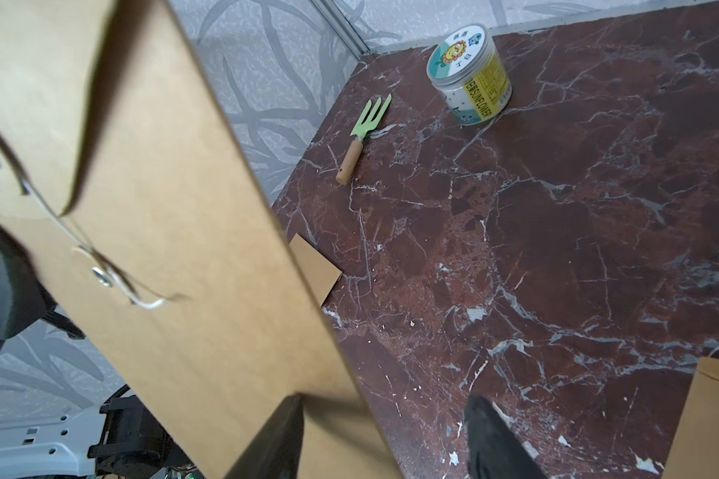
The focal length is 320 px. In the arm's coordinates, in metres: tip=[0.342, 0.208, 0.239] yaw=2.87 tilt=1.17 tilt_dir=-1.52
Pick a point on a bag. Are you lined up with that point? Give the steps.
Bag: at (134, 187)
Where the gripper would land if it went straight down: (383, 409)
Offset right in the picture ≈ -0.020 m
Offset up in the picture ≈ 0.040 m
Picture right, in the arm's axes = (cos(yaw), sin(yaw)) = (cos(2.87), sin(2.87)) = (-0.963, 0.268)
Picture up, in the arm's axes = (-sin(yaw), cos(yaw)) = (-0.268, -0.963)
Move = offset right × picture right + offset up × picture up = -0.020 × (-0.963, 0.268) + 0.040 × (-0.268, -0.963) = (0.009, -0.044) m
New position = tip + move = (0.342, 0.208) + (0.009, -0.044) = (0.351, 0.164) m
Length of the move = √(0.009² + (-0.044)²) = 0.045 m
Lined up (within 0.02 m)? 0.045 ≥ 0.02, so no
